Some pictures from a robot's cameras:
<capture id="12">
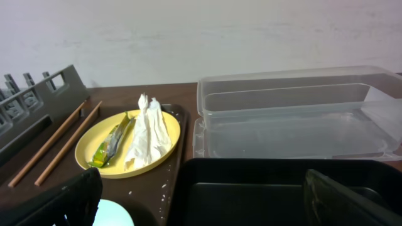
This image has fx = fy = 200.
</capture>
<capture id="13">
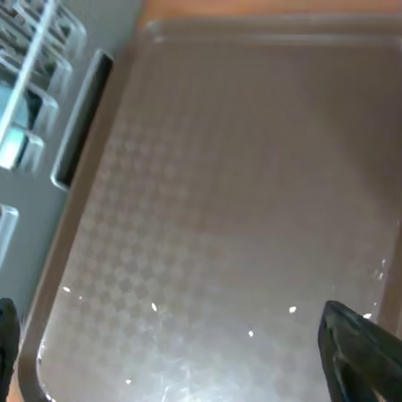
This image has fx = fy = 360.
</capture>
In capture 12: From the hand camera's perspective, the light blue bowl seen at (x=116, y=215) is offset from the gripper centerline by 12.4 cm down.
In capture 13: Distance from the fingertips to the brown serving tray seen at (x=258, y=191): 22.3 cm.
